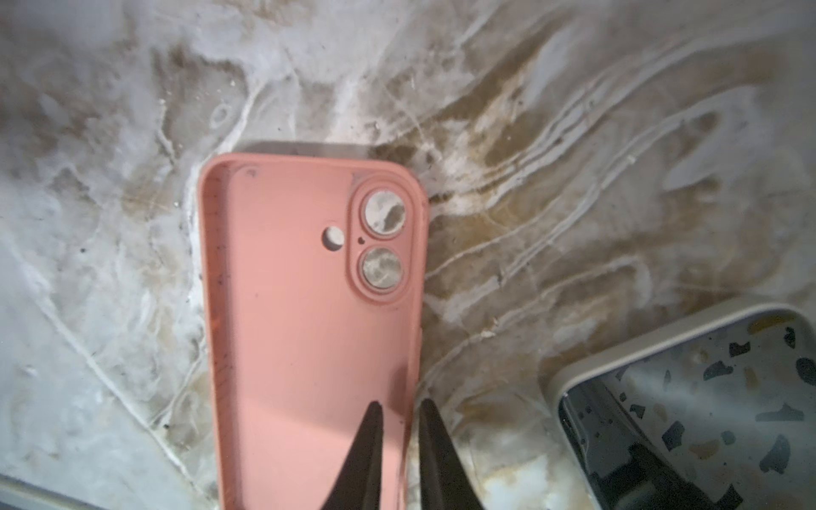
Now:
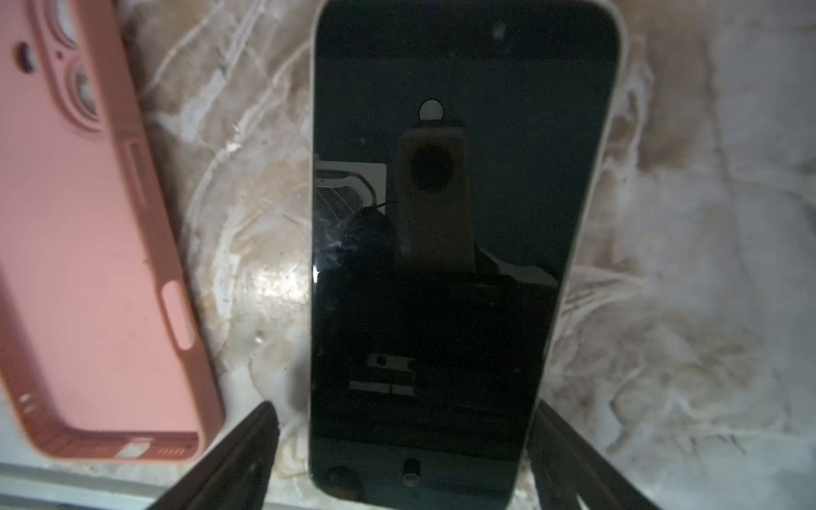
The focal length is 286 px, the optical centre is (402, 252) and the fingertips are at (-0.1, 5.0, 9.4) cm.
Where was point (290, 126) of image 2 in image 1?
[546, 330]
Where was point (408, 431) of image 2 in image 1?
out of view
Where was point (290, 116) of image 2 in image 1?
[548, 323]
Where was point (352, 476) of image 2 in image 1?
out of view
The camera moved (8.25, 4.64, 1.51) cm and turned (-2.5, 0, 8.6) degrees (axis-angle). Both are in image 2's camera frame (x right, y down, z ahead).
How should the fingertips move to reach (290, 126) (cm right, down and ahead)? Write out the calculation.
Same point in image 1: (546, 330)
Lens distortion: small
Without the rotation = (546, 330) rotated by (2.5, 0, -8.6) degrees = (554, 295)
Shift in x = 554 - 290 = 264 px
Pixels from centre = 554 - 402 = 152 px
Depth = (focal length * move right - pixels from centre * move ahead) / shift = (286 * 8.25 - 152 * 1.51) / 264 = (2359.5 - 229.52) / 264 = 2129.98 / 264 = 8.1 cm
Right of the camera ~ -3.2 cm
Down from the camera ~ -3.3 cm
Offset = (right, down, depth) - fingertips = (-3.2, -3.3, 8.1) - (-0.1, 5.0, 9.4) = (-3.1, -8.3, -1.3) cm
Between the fingers? no
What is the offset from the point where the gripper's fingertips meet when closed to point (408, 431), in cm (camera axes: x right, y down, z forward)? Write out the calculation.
Same point in image 1: out of view, so can't triangulate
Estimated depth ~ 8.9 cm
Right of the camera ~ 0.2 cm
Down from the camera ~ 5.2 cm
Offset = (right, down, depth) - fingertips = (0.2, 5.2, 8.9) - (-0.1, 5.0, 9.4) = (0.3, 0.2, -0.5) cm
Between the fingers? yes
